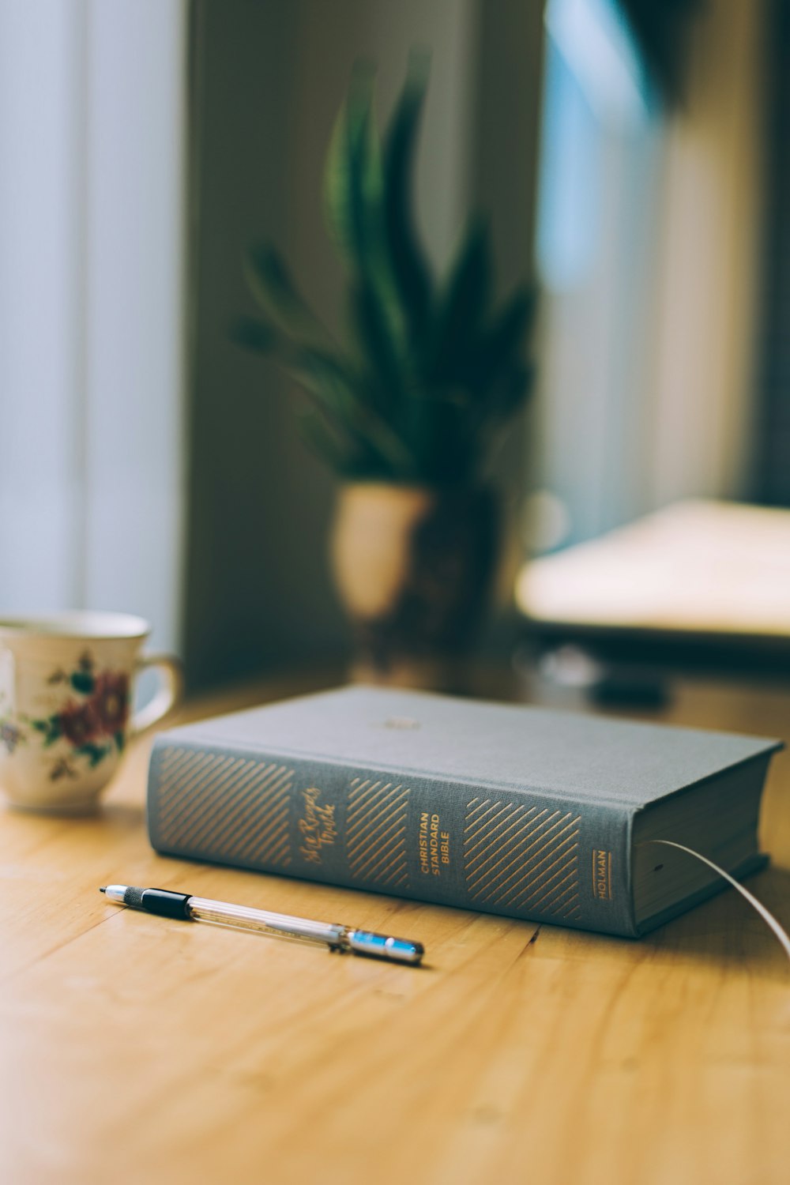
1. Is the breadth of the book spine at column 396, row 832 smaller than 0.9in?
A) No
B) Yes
A)
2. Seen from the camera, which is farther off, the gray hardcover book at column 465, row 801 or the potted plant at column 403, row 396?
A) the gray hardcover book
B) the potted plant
B)
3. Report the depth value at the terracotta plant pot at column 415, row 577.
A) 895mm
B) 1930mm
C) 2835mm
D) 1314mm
D)
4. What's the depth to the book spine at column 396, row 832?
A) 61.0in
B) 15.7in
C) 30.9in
C)
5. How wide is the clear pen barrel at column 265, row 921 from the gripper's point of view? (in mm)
9mm
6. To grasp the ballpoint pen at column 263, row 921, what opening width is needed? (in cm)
0.9cm
